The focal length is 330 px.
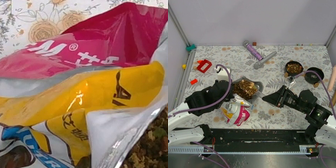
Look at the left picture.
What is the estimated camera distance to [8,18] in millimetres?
438

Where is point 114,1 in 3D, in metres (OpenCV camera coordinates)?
(0.042, -0.109, 0.454)

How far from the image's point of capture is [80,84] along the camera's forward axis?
144 millimetres

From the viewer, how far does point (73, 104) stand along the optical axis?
0.14m

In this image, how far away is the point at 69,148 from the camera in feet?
0.47

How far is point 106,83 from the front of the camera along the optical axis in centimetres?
14.2

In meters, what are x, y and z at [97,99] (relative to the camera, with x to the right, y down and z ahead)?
(0.006, 0.007, 0.142)

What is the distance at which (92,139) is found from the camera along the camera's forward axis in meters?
0.12

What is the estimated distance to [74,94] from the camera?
14.2cm

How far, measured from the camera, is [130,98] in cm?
13.9

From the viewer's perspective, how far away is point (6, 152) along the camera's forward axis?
157 mm
